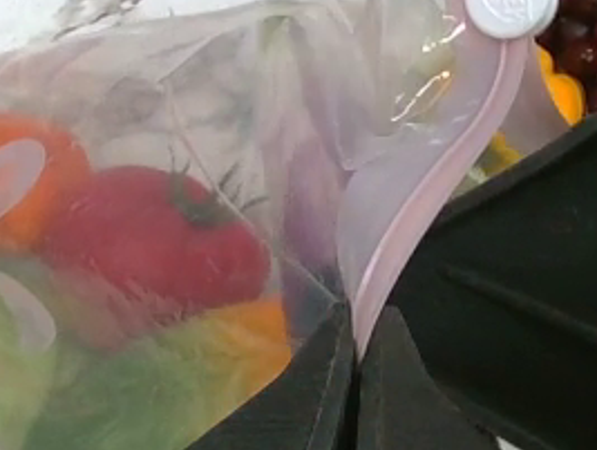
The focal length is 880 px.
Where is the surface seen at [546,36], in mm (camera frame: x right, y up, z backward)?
(131, 99, -450)

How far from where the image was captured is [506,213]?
0.540 ft

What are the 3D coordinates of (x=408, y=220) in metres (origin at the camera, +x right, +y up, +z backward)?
(0.020, 0.001, -0.158)

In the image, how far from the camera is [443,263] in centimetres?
17.2

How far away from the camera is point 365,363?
0.115 meters

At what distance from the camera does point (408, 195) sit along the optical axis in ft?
0.532

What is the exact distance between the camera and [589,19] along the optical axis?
1.428ft

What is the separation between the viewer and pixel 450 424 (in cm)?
9.1

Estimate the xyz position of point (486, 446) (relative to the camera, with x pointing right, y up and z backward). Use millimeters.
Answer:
(19, -22, -85)

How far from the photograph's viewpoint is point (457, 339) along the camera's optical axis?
17.0cm

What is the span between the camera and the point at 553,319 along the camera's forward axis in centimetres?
15.6

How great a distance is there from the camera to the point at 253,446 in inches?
3.46
